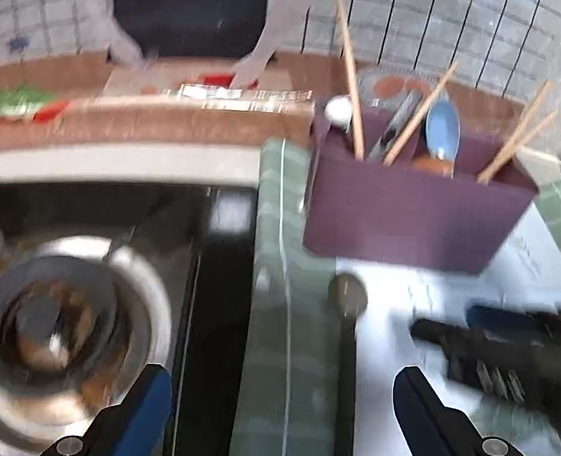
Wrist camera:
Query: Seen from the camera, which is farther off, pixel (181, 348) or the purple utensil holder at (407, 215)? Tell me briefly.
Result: The purple utensil holder at (407, 215) is the farther one.
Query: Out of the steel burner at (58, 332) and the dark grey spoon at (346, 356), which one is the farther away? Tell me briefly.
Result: The more distant is the dark grey spoon.
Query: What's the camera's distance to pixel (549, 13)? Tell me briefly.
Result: Estimated at 29.3 cm.
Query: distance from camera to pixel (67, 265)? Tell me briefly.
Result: Estimated at 24.5 cm.
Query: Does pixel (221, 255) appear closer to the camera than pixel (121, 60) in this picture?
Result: yep
